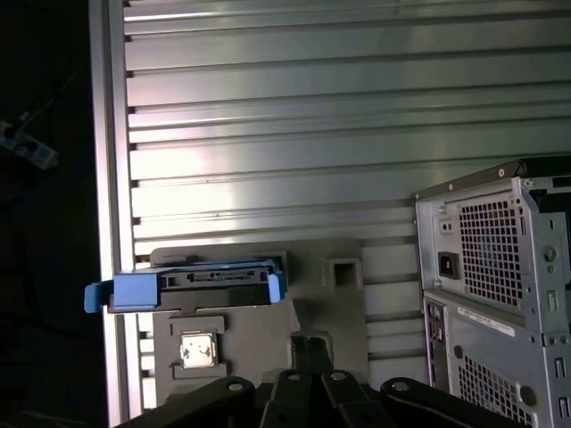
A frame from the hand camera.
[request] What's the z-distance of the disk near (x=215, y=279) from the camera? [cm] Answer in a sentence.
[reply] It's roughly 21.9 centimetres from the lens.
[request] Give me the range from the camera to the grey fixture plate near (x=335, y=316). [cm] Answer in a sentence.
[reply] The camera is 36.6 centimetres from the grey fixture plate near (x=335, y=316).
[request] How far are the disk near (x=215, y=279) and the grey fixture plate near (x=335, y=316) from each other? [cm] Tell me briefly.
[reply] Approximately 18.6 centimetres.
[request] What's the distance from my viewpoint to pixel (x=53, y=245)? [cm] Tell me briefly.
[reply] 117.9 centimetres, roughly.
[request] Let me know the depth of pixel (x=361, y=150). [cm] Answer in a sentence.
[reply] The depth is 38.0 centimetres.
